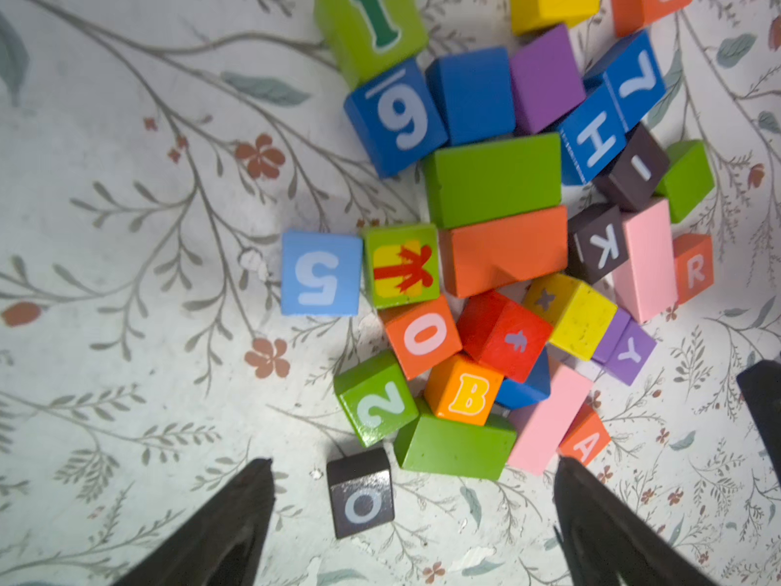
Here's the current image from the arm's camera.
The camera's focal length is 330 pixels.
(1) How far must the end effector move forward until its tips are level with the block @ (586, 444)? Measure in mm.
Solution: Close to 74 millimetres.
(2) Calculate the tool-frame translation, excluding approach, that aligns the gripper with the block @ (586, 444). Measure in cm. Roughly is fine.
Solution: It's 10 centimetres right and 8 centimetres down in the gripper's frame.
